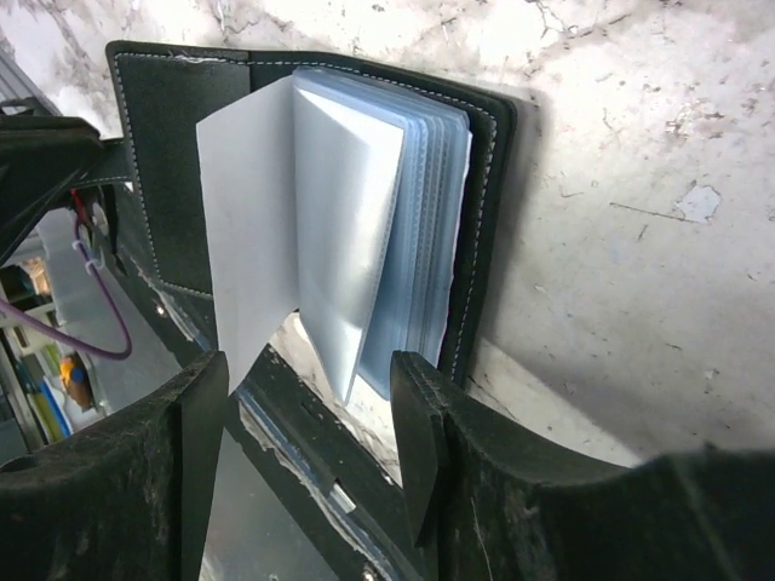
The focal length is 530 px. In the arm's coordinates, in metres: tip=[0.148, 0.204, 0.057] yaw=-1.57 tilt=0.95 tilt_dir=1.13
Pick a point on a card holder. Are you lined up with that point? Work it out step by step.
Card holder: at (178, 84)
Where the gripper would land if lowered vertically: (362, 334)
Error right in the picture ≈ -0.088 m
Error up in the picture ≈ 0.063 m
Picture right, in the arm's axes = (cos(yaw), sin(yaw)) = (cos(-1.57), sin(-1.57)) = (0.001, -1.000)
Picture up, in the arm's axes = (-sin(yaw), cos(yaw)) = (1.000, 0.001)
Move = error right × picture right + error up × picture up = -0.088 × (0.001, -1.000) + 0.063 × (1.000, 0.001) = (0.063, 0.088) m
Goal = tip + move = (0.148, 0.204) + (0.063, 0.088) = (0.211, 0.292) m
Distance to move = √(0.063² + 0.088²) = 0.108 m
Lined up (within 0.02 m)? 0.108 ≥ 0.02, so no
